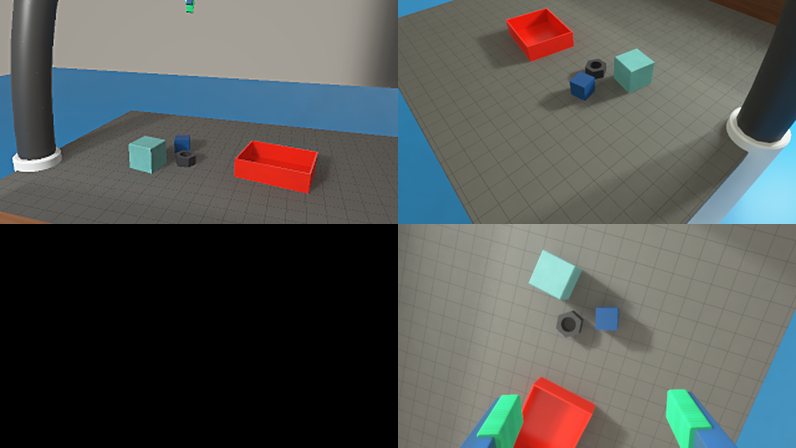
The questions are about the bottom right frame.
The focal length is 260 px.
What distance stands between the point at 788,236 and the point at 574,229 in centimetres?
31.5

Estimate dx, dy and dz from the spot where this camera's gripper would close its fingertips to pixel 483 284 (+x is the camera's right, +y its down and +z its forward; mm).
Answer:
(-194, -122, 326)

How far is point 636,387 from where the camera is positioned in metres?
0.443

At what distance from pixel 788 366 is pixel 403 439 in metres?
1.225

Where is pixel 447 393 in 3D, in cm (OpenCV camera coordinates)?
(-28.3, 10.9, 49.5)

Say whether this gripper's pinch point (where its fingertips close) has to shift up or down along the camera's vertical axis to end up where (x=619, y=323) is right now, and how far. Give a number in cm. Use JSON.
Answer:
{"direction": "up", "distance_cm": 5.4}

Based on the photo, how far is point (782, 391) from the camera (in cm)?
102.0

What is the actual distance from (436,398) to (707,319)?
513 millimetres

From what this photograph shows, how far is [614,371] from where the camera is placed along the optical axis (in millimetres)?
444

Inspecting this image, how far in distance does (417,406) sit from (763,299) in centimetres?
64.4

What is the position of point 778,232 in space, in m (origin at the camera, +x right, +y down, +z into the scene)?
(0.262, -0.149, 0.377)

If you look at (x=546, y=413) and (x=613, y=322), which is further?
(x=546, y=413)

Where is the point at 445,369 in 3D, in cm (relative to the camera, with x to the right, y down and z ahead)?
(-28.3, 6.3, 48.8)

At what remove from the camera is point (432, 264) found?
45.8cm

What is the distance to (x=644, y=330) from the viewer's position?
1.396 feet

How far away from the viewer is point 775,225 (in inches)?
14.81

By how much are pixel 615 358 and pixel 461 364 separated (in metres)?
0.286

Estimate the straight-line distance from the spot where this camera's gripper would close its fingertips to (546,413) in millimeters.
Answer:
373

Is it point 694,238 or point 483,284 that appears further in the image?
point 483,284

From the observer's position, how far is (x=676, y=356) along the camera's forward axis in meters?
0.425

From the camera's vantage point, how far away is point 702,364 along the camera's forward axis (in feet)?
1.385

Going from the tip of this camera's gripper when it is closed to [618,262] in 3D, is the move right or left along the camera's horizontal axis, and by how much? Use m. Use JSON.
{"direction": "right", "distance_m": 0.035}

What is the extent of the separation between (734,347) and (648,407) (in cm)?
16.9

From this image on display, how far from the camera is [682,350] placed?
1.386 feet

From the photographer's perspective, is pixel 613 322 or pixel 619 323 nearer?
pixel 613 322
